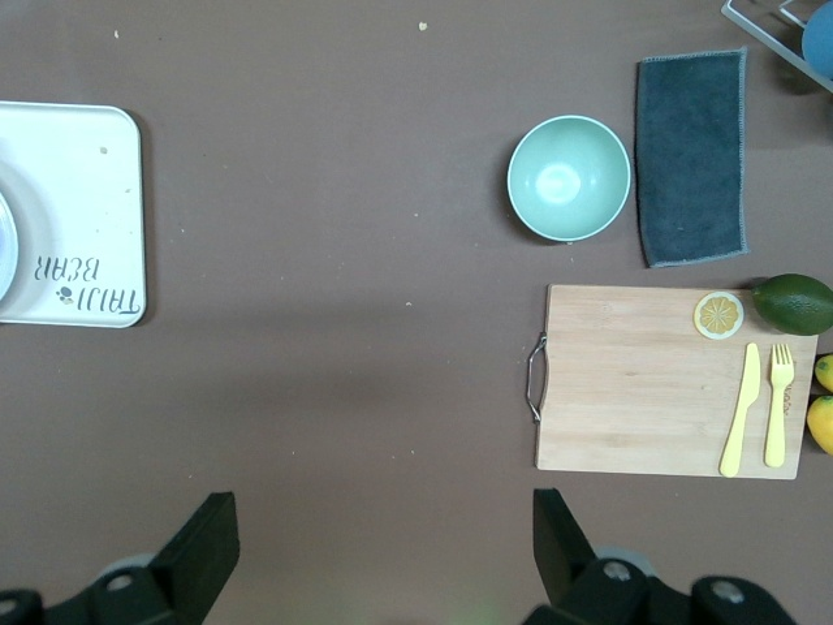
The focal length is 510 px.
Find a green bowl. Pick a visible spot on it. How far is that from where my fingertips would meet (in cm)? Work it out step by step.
Where the fingertips would meet: pixel (386, 497), depth ~ 16.4 cm
Green bowl: pixel (568, 176), depth ~ 57.8 cm
Forward = object depth - fingertip depth = 57.8 - 16.4 = 41.4 cm
Right of the fingertips ~ 18.2 cm
Down from the fingertips ~ -21.8 cm
Straight-line distance = sqrt(forward**2 + right**2 + down**2) = sqrt(41.4**2 + 18.2**2 + (-21.8)**2) = 50.2 cm
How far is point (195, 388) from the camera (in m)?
0.64
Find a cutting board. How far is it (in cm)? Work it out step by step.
Pixel: (641, 391)
Opposite edges: (547, 375), (808, 388)
Apparent size = sqrt((808 - 547)**2 + (388 - 375)**2) = 261 px
Actual size ~ 32.4 cm
Depth = focal length * actual size / apparent size = 510 * 32.4 / 261 = 63.3 cm
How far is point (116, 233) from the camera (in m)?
0.61
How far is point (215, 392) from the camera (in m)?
0.64
